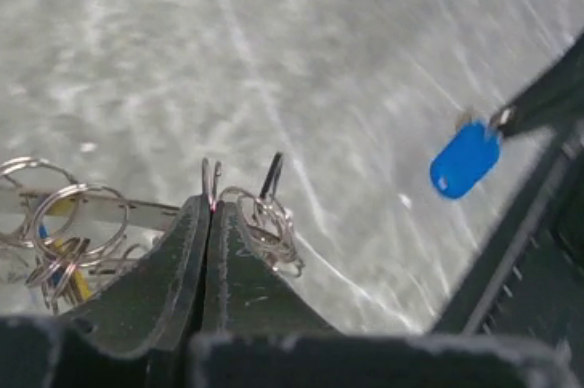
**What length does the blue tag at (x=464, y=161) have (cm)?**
3.5 cm

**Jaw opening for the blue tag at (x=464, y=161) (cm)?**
2.1 cm

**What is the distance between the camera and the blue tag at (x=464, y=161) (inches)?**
10.8 in

